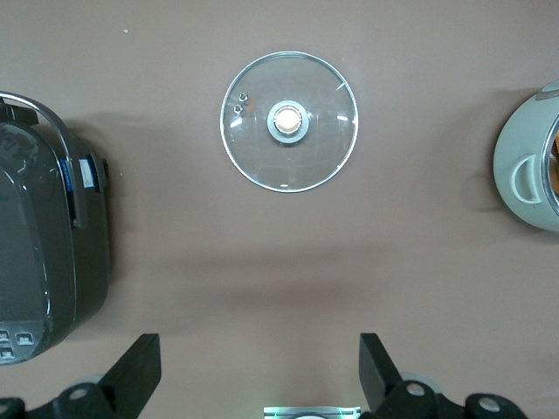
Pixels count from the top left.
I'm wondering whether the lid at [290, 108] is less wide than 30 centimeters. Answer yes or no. yes
